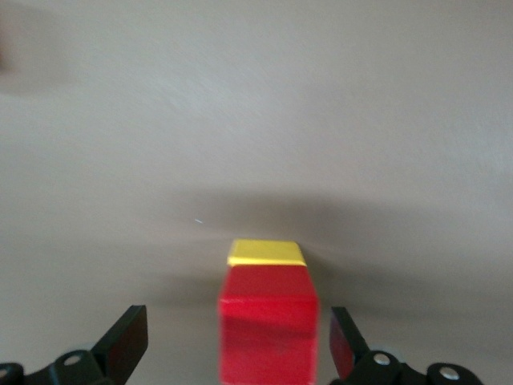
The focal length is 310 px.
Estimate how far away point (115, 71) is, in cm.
23.2
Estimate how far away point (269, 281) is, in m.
0.176
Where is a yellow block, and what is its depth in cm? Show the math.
Location: (248, 252)
Edges: (230, 252), (300, 251)
Span in the image = √((300 - 230)² + (252 - 251)²) = 70 px
Physical span ≈ 5.0 cm
Distance = focal length · physical span / span in the image = 310 · 5.0 / 70 = 22.1 cm
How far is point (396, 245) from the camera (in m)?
0.247
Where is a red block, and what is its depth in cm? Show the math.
Location: (268, 302)
Edges: (220, 325), (317, 325)
Span in the image = 317 - 220 = 97 px
Physical span ≈ 4.9 cm
Distance = focal length · physical span / span in the image = 310 · 4.9 / 97 = 15.7 cm
